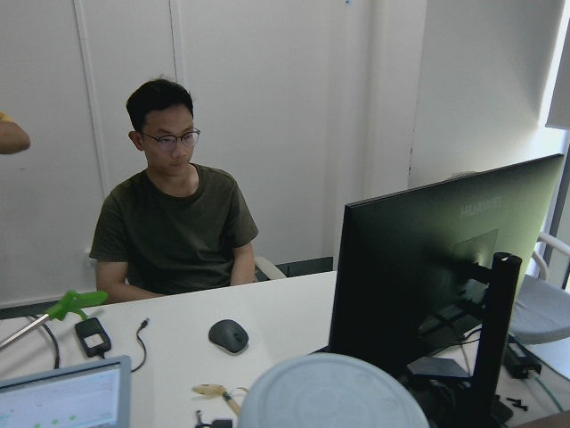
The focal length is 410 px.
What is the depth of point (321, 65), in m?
2.300
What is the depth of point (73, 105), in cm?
199.3
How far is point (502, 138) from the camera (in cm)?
198.5
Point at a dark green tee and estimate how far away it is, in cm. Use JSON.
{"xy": [175, 241], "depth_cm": 131.5}
